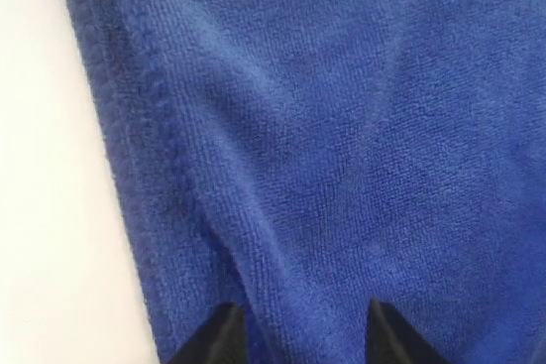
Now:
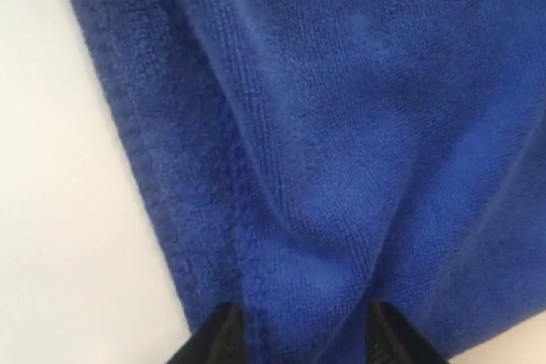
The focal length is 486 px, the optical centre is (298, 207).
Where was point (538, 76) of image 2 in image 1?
[541, 299]
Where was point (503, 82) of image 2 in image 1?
[509, 303]
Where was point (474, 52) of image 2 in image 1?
[481, 276]
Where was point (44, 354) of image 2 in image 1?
out of view
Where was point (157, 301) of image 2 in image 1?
out of view
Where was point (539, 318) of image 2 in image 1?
out of view
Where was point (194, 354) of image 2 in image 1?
on the gripper
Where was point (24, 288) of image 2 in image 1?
out of view
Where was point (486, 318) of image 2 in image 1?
out of view
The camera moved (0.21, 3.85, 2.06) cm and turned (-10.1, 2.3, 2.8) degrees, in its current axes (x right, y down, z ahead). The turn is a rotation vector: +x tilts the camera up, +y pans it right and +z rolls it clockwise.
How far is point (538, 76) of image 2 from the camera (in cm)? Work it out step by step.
In image 1: (541, 299)
Lens distortion: small
With the camera's turn undone = (541, 299) rotated by (10.1, -2.3, -2.8) degrees = (516, 200)
Parallax in y = 200 − 76 = 124 px
Pixels from centre = 200 − 207 = -7 px
Depth = (focal length × move down − pixels from centre × move ahead) ÷ parallax = (486 × 3.85 − (-7) × 2.06) ÷ 124 = (1871.1 − (-14.42)) ÷ 124 = 1885.52 ÷ 124 = 15.2 cm
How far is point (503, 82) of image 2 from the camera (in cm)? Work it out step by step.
In image 1: (509, 303)
Lens distortion: small
With the camera's turn undone = (509, 303) rotated by (10.1, -2.3, -2.8) degrees = (485, 206)
Parallax in y = 206 − 82 = 124 px
Pixels from centre = 206 − 207 = -1 px
Depth = (focal length × move down − pixels from centre × move ahead) ÷ parallax = (486 × 3.85 − (-1) × 2.06) ÷ 124 = (1871.1 − (-2.06)) ÷ 124 = 1873.16 ÷ 124 = 15.1 cm
